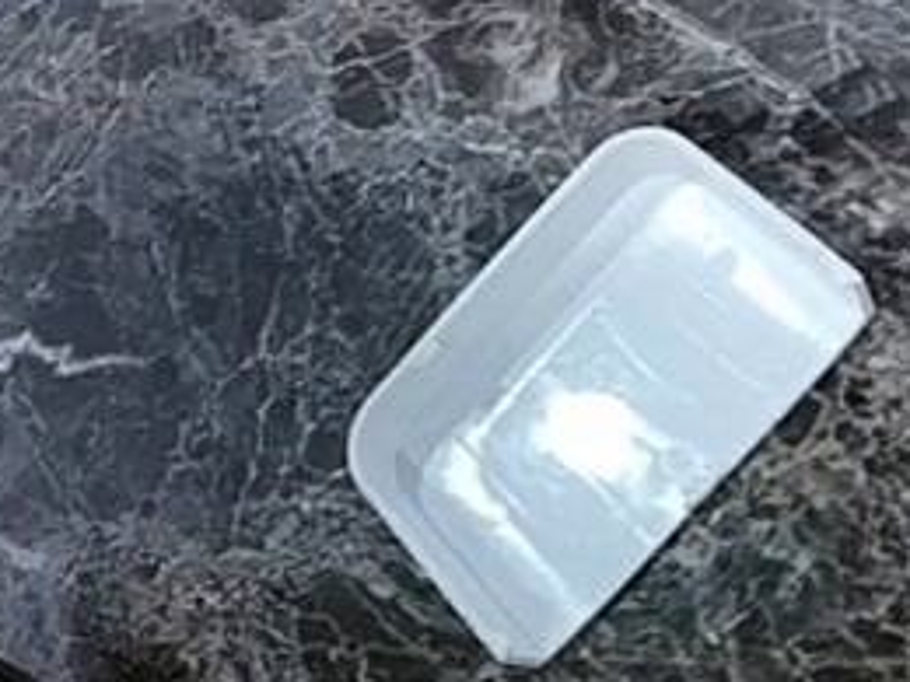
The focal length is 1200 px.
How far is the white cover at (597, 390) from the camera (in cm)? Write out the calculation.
Physical span: about 3.7 cm
Edges: (477, 277), (709, 495)
Span in pixels = sqrt((709 - 477)^2 + (495 - 277)^2) = 318 px
Distance from the camera = focal length * physical span / span in pixels = 1200 * 3.7 / 318 = 14.0 cm
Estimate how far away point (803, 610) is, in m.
0.125
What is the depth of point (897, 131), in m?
0.134
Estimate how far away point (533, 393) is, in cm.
14.2
